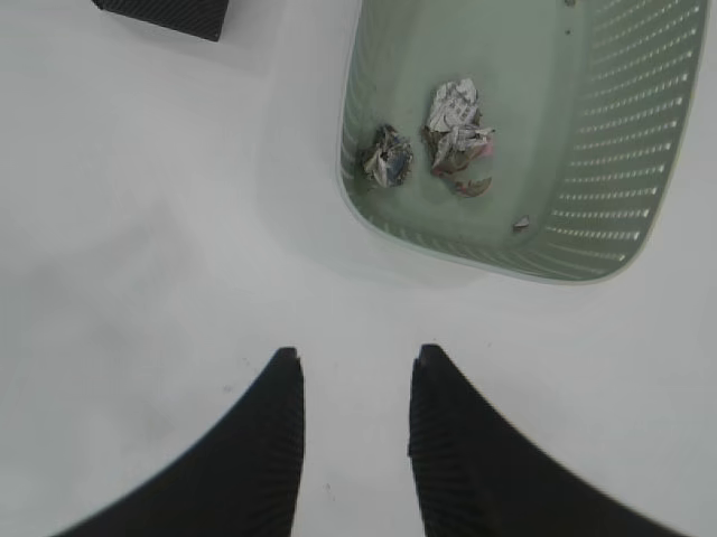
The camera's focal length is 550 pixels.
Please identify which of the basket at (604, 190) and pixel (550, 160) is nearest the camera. basket at (604, 190)
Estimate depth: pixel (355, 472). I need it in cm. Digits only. 33.0
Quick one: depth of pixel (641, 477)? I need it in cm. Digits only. 34.6
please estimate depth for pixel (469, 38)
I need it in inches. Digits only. 13.4
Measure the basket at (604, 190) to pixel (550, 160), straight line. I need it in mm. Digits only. 52
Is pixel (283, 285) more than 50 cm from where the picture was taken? No
